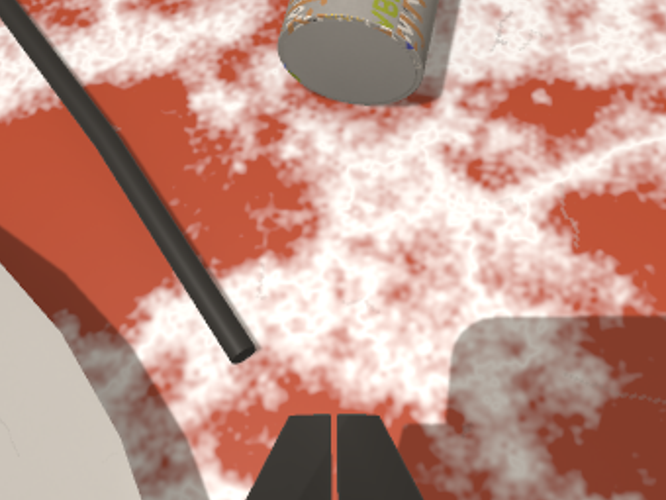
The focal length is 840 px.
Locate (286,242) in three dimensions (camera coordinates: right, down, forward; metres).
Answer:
(-0.008, -0.001, 0.148)

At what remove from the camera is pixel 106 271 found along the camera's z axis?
149 mm

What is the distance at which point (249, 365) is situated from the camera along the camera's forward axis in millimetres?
140

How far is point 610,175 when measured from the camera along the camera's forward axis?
14.8 cm

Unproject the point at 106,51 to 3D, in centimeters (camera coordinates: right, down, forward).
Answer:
(-4.5, -4.0, 16.8)

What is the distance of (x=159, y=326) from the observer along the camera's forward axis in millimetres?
144

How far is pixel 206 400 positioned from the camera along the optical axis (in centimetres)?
13.8

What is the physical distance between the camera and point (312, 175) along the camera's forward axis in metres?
0.153

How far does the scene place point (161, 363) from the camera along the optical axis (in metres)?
0.141

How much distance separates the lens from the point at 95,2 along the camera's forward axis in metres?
0.173

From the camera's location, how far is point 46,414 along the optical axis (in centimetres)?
12.0

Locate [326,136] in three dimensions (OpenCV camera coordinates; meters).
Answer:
(-0.001, -0.021, 0.156)
